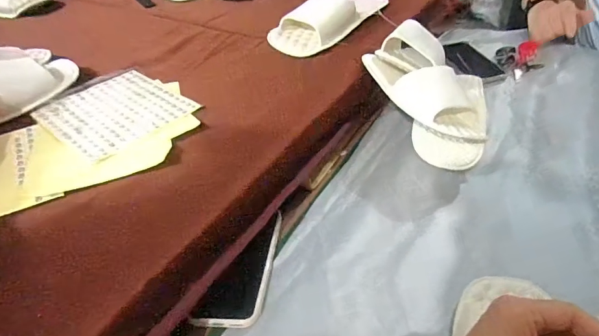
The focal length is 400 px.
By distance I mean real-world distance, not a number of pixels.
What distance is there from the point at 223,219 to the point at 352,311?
17.0cm

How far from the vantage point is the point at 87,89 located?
589 mm

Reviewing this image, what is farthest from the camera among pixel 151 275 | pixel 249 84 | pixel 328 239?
pixel 249 84

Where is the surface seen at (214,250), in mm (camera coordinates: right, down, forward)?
(-84, 82, 395)

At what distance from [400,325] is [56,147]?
0.44 m

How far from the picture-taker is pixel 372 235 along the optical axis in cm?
49.6

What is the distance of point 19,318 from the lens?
1.062ft

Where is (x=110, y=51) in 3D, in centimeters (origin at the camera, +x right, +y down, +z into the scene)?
(-32.3, -20.0, 69.4)

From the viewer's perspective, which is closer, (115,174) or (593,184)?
(115,174)

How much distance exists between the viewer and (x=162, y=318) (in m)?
0.35

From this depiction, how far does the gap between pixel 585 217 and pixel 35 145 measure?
2.223 ft

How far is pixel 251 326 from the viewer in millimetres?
413

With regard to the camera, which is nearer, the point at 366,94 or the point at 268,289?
the point at 268,289

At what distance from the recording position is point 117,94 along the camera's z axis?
57.4 centimetres

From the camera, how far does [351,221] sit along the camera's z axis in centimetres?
51.5

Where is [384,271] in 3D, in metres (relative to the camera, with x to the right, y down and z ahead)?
(0.098, 0.120, 0.456)

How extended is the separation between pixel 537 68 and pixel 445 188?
43.3cm

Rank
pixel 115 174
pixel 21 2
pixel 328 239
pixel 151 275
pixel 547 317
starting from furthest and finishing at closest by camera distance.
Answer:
pixel 21 2
pixel 328 239
pixel 115 174
pixel 151 275
pixel 547 317

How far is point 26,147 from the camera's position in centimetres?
48.6

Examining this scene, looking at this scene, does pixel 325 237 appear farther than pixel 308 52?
No

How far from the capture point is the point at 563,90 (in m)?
0.74

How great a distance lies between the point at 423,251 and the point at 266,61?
1.226ft

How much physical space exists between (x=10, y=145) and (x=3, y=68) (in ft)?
0.40
